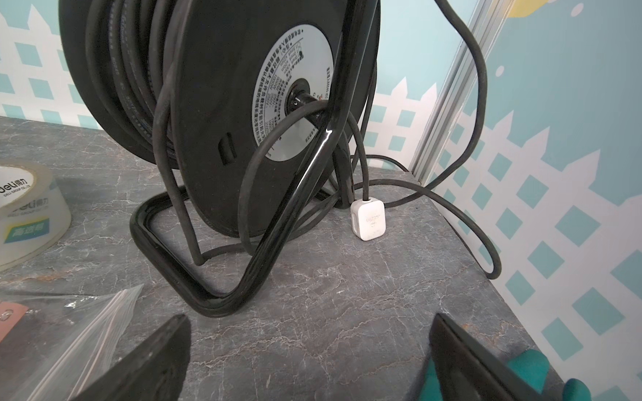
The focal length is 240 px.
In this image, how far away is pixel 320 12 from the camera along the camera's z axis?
17.3 centimetres

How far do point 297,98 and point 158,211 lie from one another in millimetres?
211

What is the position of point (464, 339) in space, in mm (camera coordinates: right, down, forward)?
(45, 41, 80)

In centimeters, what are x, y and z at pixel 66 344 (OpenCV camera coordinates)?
(-18.4, 9.7, 17.0)

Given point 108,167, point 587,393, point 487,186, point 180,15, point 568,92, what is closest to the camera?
point 180,15

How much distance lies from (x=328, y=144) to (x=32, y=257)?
0.28 m

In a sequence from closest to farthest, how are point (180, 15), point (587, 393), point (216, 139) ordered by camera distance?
point (180, 15) < point (216, 139) < point (587, 393)

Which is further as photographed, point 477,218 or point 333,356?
point 477,218

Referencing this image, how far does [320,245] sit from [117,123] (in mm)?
223

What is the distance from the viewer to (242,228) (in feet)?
0.59

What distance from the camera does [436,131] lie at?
1.552ft

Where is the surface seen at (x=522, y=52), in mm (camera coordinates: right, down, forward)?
(270, -185, 336)

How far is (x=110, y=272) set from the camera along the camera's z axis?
216mm

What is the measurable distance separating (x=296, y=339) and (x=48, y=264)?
230 mm

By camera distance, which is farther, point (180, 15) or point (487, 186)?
point (487, 186)

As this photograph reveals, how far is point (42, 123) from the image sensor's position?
38.0cm

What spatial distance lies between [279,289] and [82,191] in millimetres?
271

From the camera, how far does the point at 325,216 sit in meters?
0.34

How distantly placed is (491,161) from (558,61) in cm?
12.7

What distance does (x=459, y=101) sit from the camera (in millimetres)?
436

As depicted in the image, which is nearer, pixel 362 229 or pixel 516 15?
pixel 362 229

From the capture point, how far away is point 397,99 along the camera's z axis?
18.06 inches

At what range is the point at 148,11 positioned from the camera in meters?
0.14
